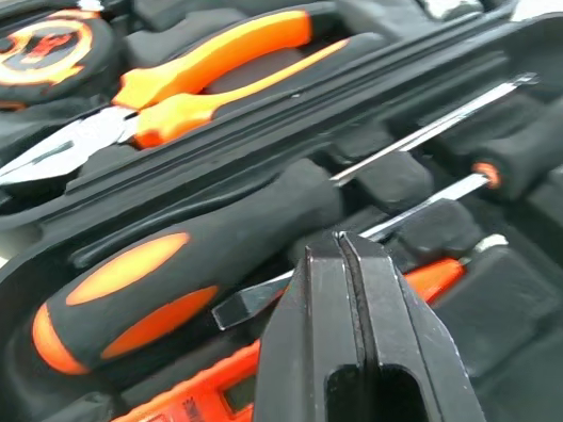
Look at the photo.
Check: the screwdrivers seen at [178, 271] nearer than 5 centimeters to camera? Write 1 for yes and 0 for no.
0
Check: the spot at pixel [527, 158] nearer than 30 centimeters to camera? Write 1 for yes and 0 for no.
1
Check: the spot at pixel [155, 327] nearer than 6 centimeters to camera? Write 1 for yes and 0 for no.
0
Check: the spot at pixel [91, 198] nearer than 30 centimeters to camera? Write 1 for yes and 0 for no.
1
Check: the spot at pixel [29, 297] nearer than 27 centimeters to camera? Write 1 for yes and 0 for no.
1
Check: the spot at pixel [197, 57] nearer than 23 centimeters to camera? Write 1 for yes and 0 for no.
1
